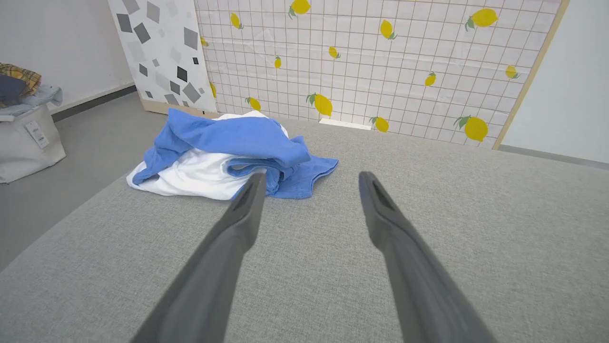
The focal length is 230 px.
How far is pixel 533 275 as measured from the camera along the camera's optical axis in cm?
21.3

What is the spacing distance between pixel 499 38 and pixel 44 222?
158.3 centimetres

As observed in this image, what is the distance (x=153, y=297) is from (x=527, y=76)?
1.059m

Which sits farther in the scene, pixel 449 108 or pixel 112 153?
pixel 112 153

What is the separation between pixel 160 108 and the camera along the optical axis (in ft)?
4.439

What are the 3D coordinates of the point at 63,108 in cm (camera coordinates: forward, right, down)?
(133.2, -143.6, -32.1)

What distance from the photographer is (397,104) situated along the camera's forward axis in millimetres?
896

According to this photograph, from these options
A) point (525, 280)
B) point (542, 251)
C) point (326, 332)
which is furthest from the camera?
point (542, 251)

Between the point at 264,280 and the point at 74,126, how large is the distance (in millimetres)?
1709

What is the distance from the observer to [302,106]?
1.037 metres

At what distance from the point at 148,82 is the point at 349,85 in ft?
3.598

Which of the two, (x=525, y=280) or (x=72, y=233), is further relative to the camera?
(x=72, y=233)

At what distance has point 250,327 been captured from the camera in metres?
0.190

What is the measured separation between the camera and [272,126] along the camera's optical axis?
1.020 ft

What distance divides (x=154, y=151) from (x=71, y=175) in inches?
38.42

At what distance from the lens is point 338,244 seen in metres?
0.246

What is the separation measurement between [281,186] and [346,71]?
2.385 feet

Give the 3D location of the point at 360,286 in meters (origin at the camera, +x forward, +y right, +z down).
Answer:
(0.213, 0.052, 0.114)

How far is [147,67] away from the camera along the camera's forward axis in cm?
120.4

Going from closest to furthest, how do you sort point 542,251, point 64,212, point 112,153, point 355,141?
1. point 542,251
2. point 355,141
3. point 64,212
4. point 112,153

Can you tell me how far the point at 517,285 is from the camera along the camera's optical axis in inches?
8.12

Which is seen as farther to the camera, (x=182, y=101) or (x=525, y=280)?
(x=182, y=101)

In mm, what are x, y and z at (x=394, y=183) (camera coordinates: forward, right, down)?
(323, 126, 28)
